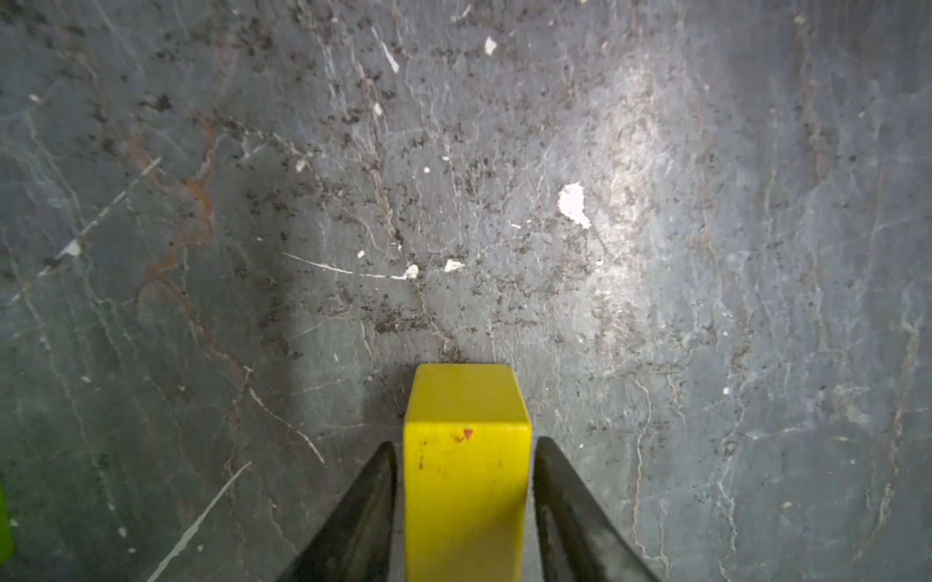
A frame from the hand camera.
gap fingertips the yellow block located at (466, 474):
1 inch
